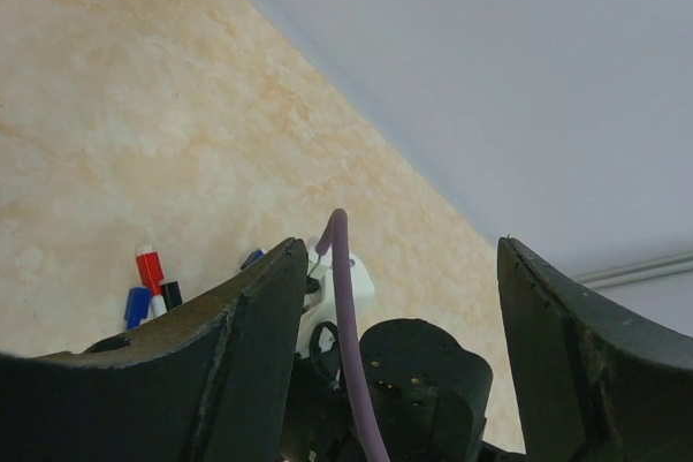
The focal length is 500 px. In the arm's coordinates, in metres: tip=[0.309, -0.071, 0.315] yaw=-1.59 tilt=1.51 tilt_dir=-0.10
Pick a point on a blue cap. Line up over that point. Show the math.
Blue cap: pixel (139, 295)
Where the gripper would land: (6, 385)
Error right in the image ≈ 0.056 m
Error up in the image ≈ 0.073 m
Image right, in the arm's axes = (cos(yaw), sin(yaw)) = (cos(-1.59), sin(-1.59)) = (-0.019, -1.000)
Image up, in the arm's axes = (-sin(yaw), cos(yaw)) = (1.000, -0.019)
Move = error right × image right + error up × image up = 0.056 × (-0.019, -1.000) + 0.073 × (1.000, -0.019) = (0.072, -0.057) m
New position = tip + move = (0.309, -0.071) + (0.072, -0.057) = (0.381, -0.128) m
Distance to move = √(0.072² + (-0.057)²) = 0.092 m
Lined up before the move (within 0.02 m)? 0.092 ≥ 0.02, so no
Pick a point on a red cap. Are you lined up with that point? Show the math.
Red cap: pixel (146, 257)
Where the gripper would land: (6, 385)
Error right in the image ≈ 0.053 m
Error up in the image ≈ 0.103 m
Image right, in the arm's axes = (cos(yaw), sin(yaw)) = (cos(-1.59), sin(-1.59)) = (-0.019, -1.000)
Image up, in the arm's axes = (-sin(yaw), cos(yaw)) = (1.000, -0.019)
Move = error right × image right + error up × image up = 0.053 × (-0.019, -1.000) + 0.103 × (1.000, -0.019) = (0.102, -0.055) m
New position = tip + move = (0.309, -0.071) + (0.102, -0.055) = (0.411, -0.126) m
Distance to move = √(0.102² + (-0.055)²) = 0.116 m
Lined up (within 0.02 m)? 0.116 ≥ 0.02, so no
